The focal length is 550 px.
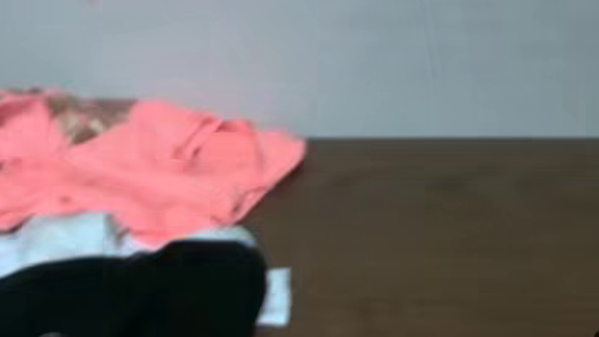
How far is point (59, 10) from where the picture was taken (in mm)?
577

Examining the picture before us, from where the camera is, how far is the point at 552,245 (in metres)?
0.49

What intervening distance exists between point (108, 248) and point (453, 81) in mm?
419

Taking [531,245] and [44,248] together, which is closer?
[44,248]

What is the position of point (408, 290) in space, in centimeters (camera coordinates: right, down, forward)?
(8.8, 9.9, 43.7)

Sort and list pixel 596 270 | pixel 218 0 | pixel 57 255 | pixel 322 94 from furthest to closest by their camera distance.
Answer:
pixel 322 94 → pixel 218 0 → pixel 596 270 → pixel 57 255

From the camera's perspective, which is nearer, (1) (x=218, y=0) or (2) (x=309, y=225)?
(2) (x=309, y=225)

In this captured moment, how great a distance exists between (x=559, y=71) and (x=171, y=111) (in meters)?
0.45

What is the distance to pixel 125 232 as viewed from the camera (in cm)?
44.3

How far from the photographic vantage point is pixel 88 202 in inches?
18.49

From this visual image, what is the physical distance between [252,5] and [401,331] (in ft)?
1.20

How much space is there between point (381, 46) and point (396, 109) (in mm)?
81

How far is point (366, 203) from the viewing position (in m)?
0.54

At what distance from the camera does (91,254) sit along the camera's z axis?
0.40m

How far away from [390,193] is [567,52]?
0.891 feet

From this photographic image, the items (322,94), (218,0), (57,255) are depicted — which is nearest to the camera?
(57,255)

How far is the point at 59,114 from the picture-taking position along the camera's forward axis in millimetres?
524

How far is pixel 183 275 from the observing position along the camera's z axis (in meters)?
0.39

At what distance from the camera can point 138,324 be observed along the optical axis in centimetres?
35.8

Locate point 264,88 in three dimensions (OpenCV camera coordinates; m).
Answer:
(-0.039, -0.092, 0.625)

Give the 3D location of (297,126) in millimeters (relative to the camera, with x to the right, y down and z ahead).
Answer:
(-1, -50, 651)

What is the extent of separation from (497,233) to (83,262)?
1.164ft

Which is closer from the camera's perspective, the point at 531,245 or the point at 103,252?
the point at 103,252
